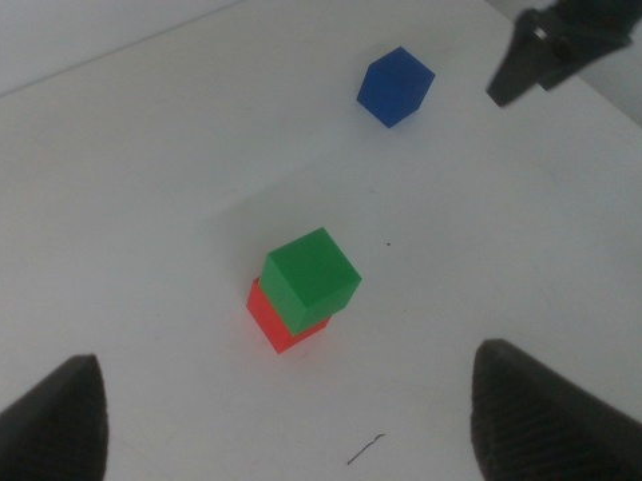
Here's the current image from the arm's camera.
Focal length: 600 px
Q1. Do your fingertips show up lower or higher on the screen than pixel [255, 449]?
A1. Higher

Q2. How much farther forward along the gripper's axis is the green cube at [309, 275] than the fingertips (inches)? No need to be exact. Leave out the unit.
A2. 11

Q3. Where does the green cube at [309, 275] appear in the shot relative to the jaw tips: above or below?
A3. Above

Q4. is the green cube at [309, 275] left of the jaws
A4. No

